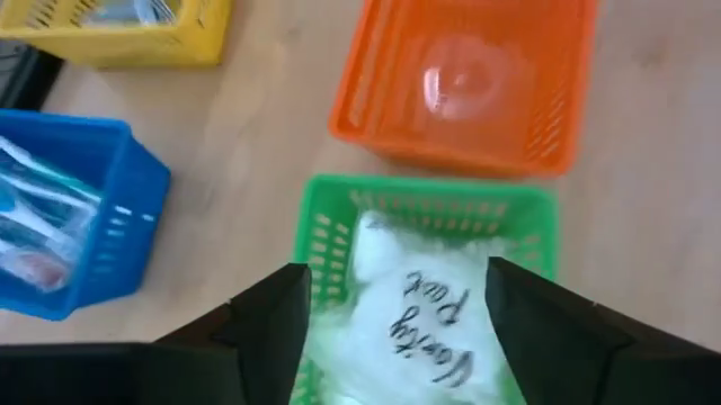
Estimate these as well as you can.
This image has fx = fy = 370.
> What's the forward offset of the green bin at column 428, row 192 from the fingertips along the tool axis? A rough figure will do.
Approx. 0.06 m.
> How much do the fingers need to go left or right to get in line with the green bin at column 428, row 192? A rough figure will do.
Right by 0.02 m.
